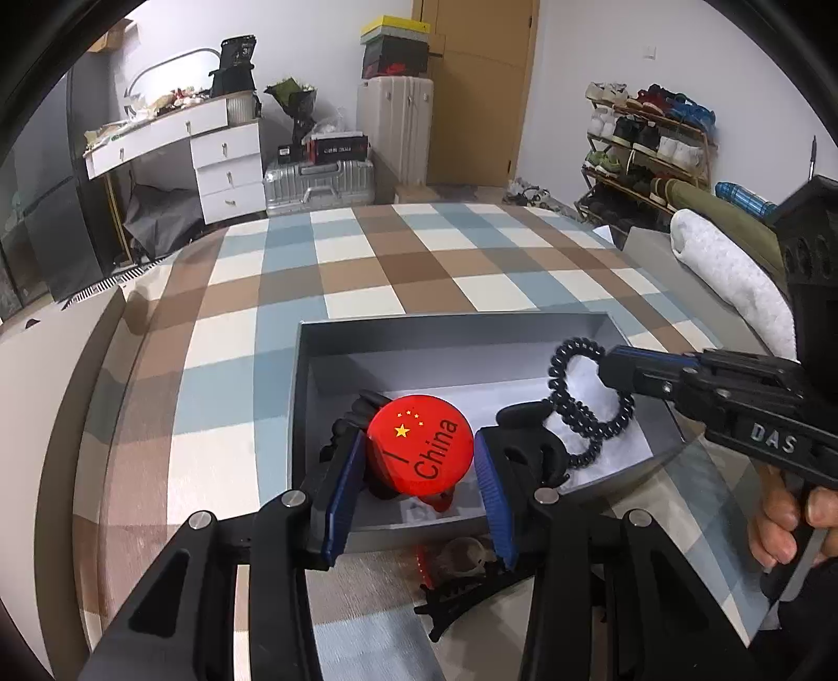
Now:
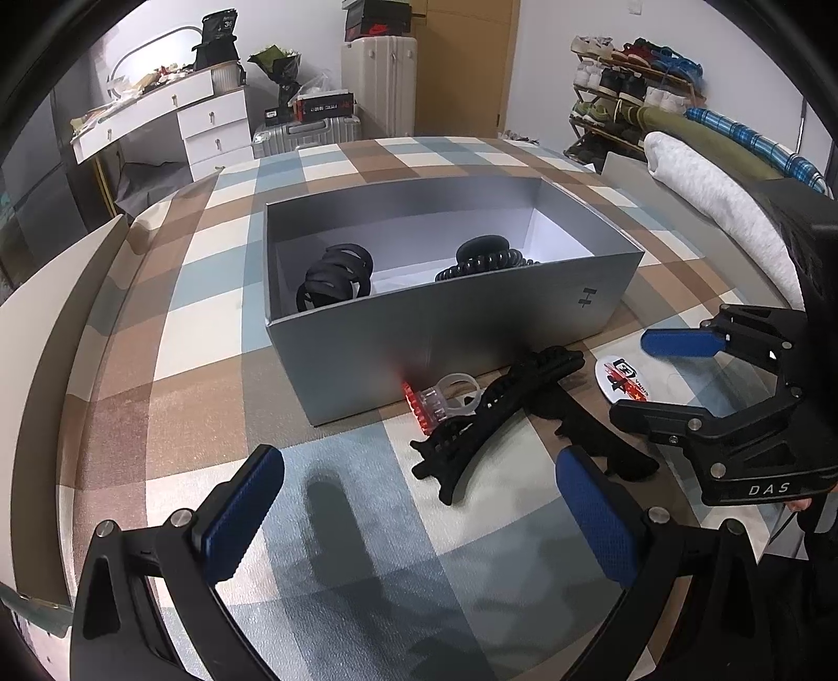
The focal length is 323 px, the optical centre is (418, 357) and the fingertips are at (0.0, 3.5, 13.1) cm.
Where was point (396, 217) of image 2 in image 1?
[434, 347]
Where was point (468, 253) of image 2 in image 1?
[512, 420]
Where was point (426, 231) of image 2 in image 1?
[465, 362]
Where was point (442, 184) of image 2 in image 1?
[490, 321]
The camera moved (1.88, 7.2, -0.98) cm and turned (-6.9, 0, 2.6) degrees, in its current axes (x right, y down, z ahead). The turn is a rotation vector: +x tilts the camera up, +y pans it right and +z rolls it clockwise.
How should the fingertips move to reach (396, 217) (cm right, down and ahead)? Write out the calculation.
Match in image 1: (434, 347)
Lens distortion: too large to triangulate
Estimated depth ≈ 17.9 cm
Right of the camera ≈ -1.3 cm
Down from the camera ≈ -8.4 cm
From the fingertips = (right, down, depth) − fingertips = (-1.3, -8.4, 17.9) − (0.0, 3.5, 13.1) = (-1.3, -11.9, 4.8) cm
Is that point where the fingertips would close? no
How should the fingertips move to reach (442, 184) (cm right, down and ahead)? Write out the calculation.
Match in image 1: (490, 321)
Lens distortion: too large to triangulate
Estimated depth ≈ 17.2 cm
Right of the camera ≈ 1.4 cm
Down from the camera ≈ -10.3 cm
From the fingertips = (right, down, depth) − fingertips = (1.4, -10.3, 17.2) − (0.0, 3.5, 13.1) = (1.4, -13.8, 4.1) cm
Is that point where the fingertips would close? no
